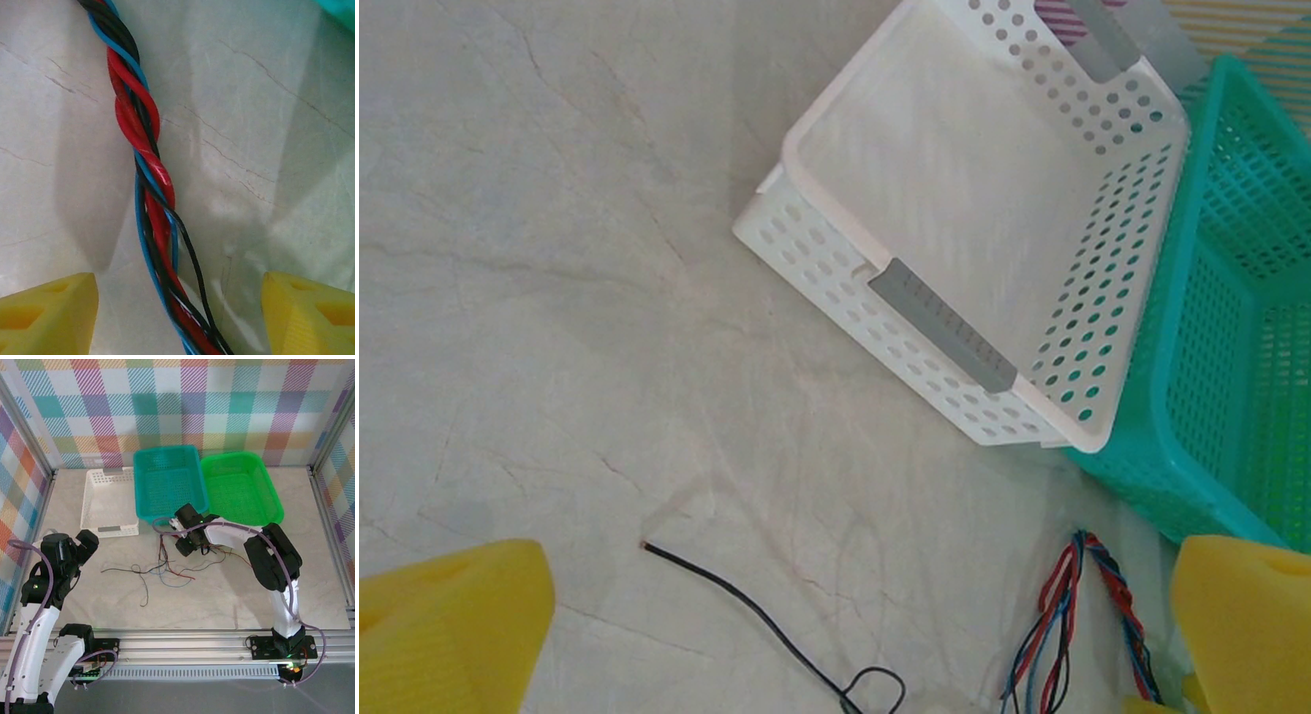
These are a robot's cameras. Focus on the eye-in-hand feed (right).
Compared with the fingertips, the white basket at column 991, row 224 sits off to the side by 9.2 cm to the right.
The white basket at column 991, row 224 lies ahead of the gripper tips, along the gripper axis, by 34.4 cm.
